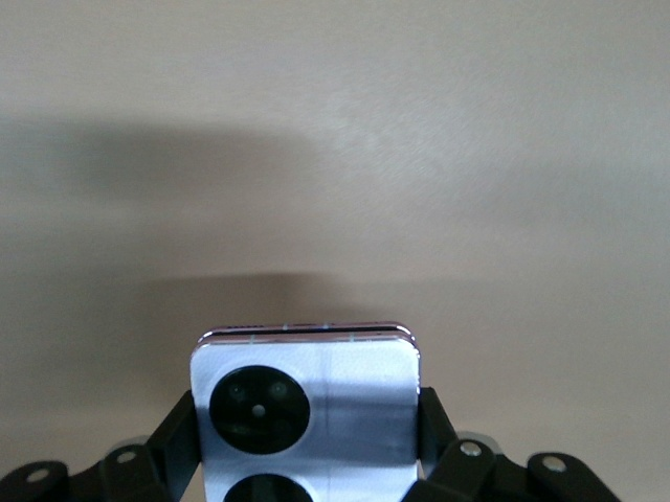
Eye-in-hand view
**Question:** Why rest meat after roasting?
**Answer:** Resting lets the juices settle back into the meat, so less runs out when it is carved.

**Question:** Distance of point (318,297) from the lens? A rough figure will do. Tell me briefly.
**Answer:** Looks like 0.21 meters.

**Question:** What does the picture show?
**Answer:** The picture shows a silvery phone-like device with round camera lenses between two black gripper jaws, in front of a plain beige-grey surface.

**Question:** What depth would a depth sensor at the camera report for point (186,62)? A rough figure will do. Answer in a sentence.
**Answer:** The depth is 0.17 meters.

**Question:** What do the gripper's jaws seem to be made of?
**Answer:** They seem to be made of black plastic, with metal screws.

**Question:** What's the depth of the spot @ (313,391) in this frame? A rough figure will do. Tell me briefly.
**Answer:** 0.13 meters, roughly.

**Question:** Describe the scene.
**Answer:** Two black gripper arms come in from the bottom corners, on either side of a shiny silver phone-like device with dark round camera lenses. Behind it is a plain beige-grey surface with soft, blurry shadows.

